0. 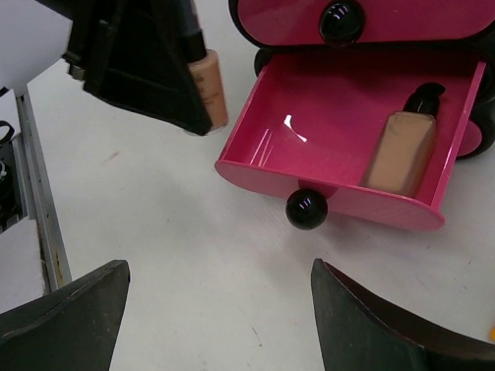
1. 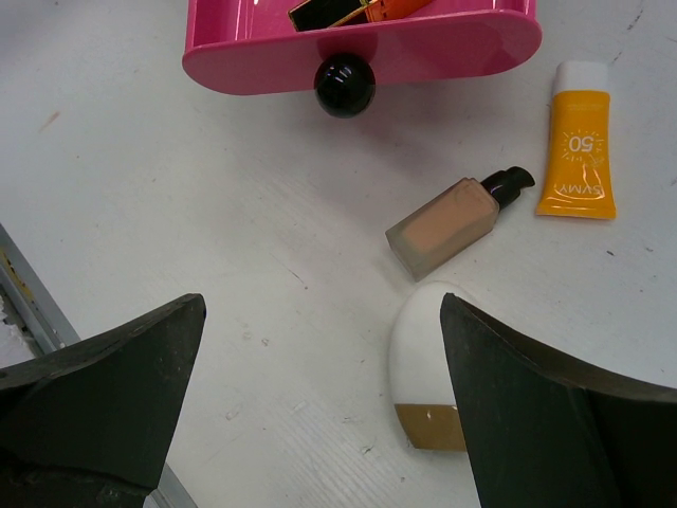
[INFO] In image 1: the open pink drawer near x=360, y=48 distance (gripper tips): 0.128 m
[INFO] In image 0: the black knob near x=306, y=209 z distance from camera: 0.272 m
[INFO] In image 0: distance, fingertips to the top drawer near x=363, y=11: 0.207 m
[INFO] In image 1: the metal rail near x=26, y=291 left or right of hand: left
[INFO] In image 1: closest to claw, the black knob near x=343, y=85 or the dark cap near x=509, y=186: the black knob
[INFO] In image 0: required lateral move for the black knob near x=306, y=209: right
